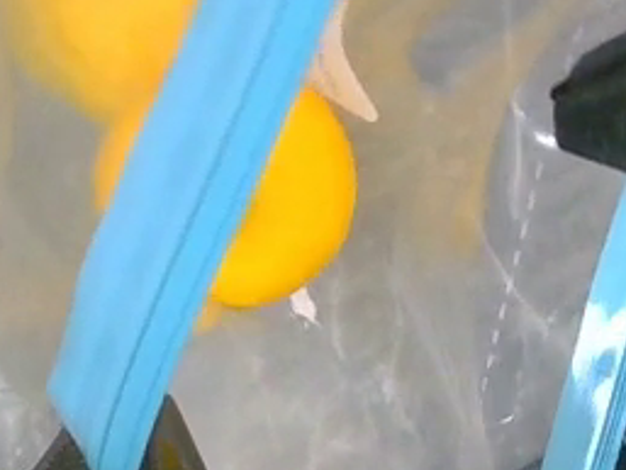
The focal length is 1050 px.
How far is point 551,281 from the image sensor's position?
1.556 feet

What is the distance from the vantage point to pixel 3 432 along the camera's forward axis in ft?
1.431

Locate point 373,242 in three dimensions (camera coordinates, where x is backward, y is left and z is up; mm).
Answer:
(-457, -24, -3)

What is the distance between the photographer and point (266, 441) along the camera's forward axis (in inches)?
18.05

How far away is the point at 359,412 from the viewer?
0.465 metres

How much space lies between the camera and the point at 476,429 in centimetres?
47.5

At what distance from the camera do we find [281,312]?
45.4 cm

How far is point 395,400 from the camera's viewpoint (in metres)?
0.467

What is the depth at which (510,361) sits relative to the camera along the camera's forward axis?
0.475 metres

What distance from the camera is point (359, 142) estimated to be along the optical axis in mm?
452
